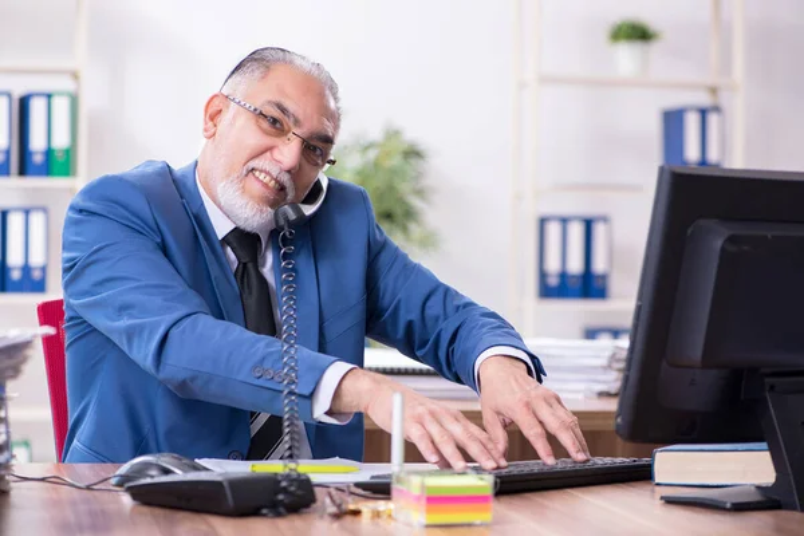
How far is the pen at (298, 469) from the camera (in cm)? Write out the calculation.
Edges: (251, 468), (359, 468)
True size parallel to the image plane ≈ 14.1 cm
Size in pixels = 359 − 251 = 108 px
Focal length ≈ 1200 px
Distance = focal length × true size ÷ size in pixels = 1200 × 14.1 ÷ 108 = 156.7 cm
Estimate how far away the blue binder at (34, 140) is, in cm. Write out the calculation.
Edges: (34, 92), (34, 176)
True size parallel to the image plane ≈ 30.2 cm
Size in pixels = 176 − 92 = 84 px
Distance = focal length × true size ÷ size in pixels = 1200 × 30.2 ÷ 84 = 431.4 cm
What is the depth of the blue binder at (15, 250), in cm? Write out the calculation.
Edges: (13, 208), (13, 291)
True size parallel to the image plane ≈ 29.6 cm
Size in pixels = 291 − 208 = 83 px
Distance = focal length × true size ÷ size in pixels = 1200 × 29.6 ÷ 83 = 428.0 cm
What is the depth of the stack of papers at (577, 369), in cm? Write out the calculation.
Edges: (526, 344), (628, 346)
True size parallel to the image plane ≈ 22.5 cm
Size in pixels = √((628 − 526)² + (346 − 344)²) = 102 px
Distance = focal length × true size ÷ size in pixels = 1200 × 22.5 ÷ 102 = 264.7 cm
